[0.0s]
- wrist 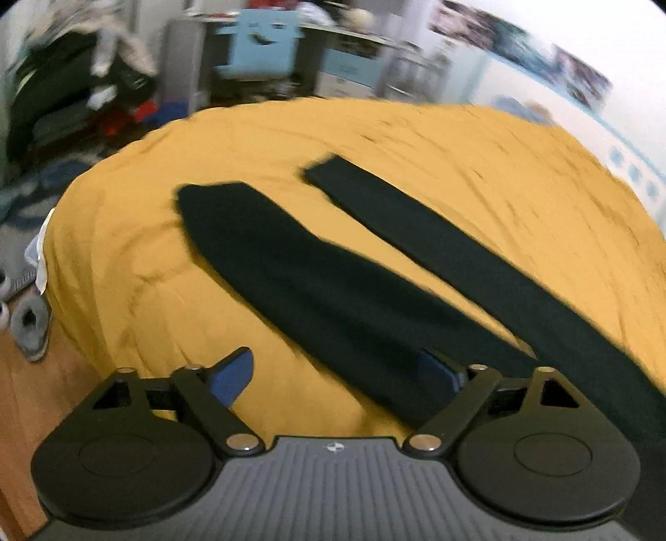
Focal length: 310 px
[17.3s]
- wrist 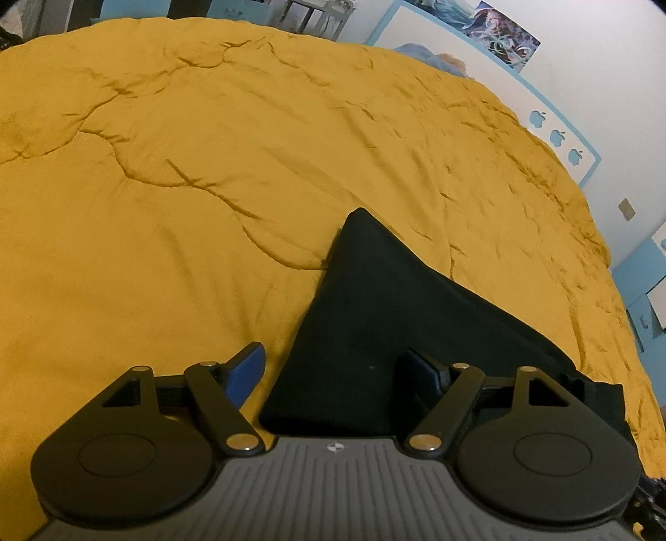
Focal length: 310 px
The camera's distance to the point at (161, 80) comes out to 238 mm.
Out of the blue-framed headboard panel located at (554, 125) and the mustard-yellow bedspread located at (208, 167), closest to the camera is the mustard-yellow bedspread.
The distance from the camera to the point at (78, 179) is 137 mm.
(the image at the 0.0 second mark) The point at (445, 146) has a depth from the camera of 711 mm.
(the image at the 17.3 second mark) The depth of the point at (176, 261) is 154 mm.
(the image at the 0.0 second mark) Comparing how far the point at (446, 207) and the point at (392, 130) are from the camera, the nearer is the point at (446, 207).
